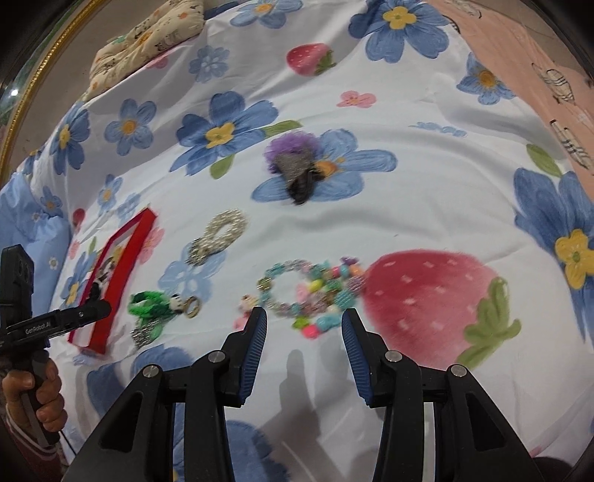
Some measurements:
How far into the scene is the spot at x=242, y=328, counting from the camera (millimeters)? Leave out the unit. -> 173
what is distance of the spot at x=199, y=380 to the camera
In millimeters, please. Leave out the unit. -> 61
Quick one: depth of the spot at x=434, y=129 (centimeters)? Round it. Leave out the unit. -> 29
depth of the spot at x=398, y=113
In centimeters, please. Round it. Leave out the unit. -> 33
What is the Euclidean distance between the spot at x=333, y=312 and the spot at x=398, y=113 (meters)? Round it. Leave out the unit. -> 0.37
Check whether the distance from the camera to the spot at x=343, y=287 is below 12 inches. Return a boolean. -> True
